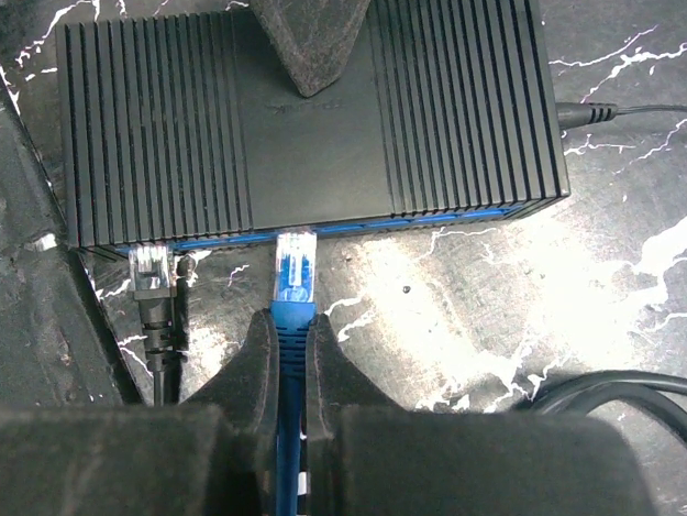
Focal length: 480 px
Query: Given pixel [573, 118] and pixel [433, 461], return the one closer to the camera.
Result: Pixel [433, 461] is in front.
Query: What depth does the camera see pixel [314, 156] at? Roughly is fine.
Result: Approximately 13 centimeters.
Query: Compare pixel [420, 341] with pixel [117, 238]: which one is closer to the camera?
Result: Pixel [117, 238], by the look of it.
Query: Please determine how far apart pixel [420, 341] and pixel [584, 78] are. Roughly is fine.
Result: Estimated: 11 centimeters.
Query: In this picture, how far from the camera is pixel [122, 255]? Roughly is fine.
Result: Maybe 14 centimeters.
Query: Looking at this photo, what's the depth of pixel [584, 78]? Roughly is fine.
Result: 17 centimeters or so.
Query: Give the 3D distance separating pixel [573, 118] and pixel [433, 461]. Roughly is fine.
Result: Approximately 15 centimeters.
